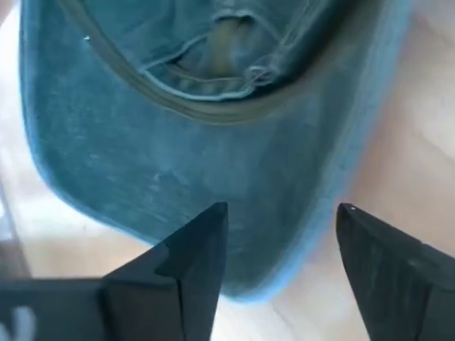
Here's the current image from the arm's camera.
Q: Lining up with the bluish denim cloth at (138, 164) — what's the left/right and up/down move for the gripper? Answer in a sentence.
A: For the TCP to aim directly at the bluish denim cloth at (138, 164), the required in-plane correction is 0.070 m to the left and 0.004 m up.
